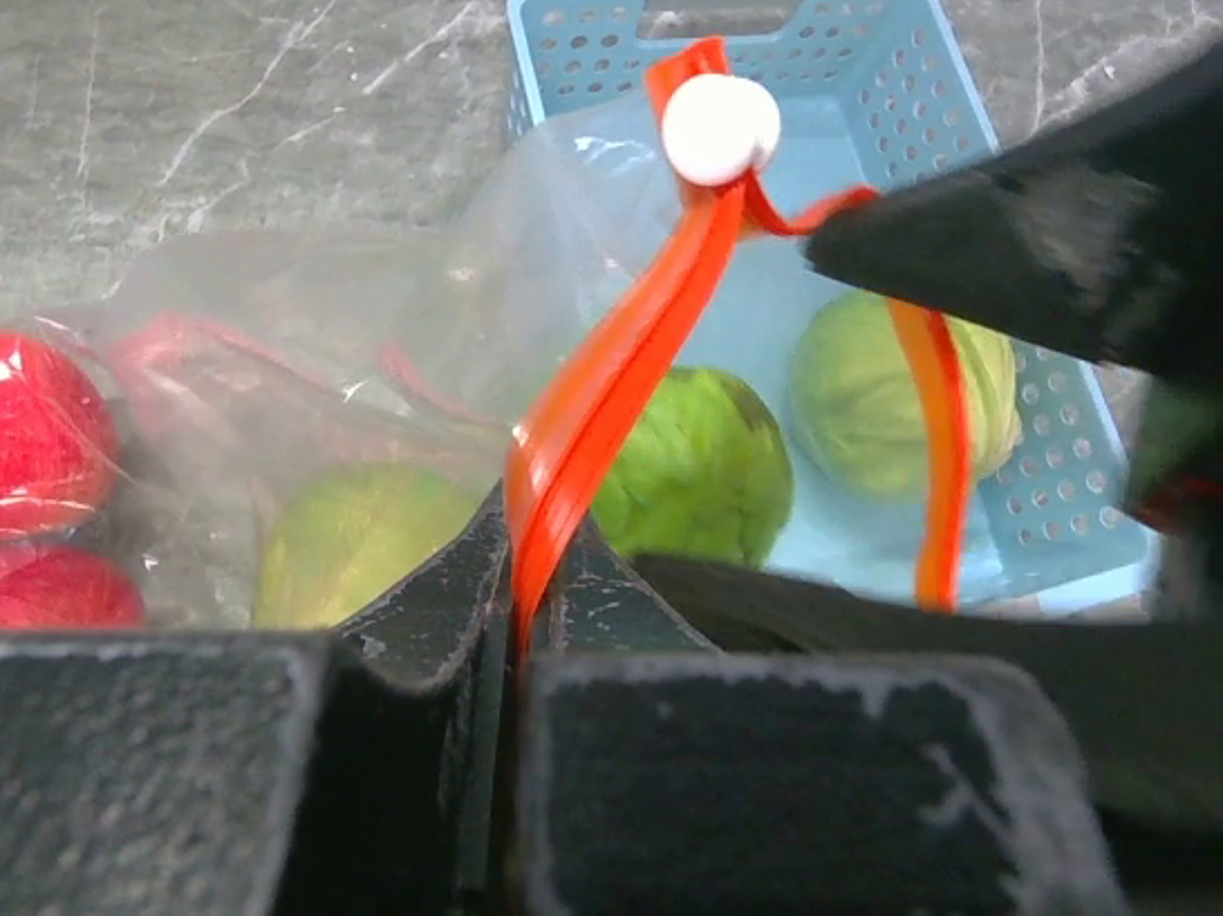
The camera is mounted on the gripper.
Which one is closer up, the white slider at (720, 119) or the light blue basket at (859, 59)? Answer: the white slider
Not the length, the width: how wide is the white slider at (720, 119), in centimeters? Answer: 1.7 centimetres
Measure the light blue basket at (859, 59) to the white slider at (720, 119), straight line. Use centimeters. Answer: 38.4 centimetres
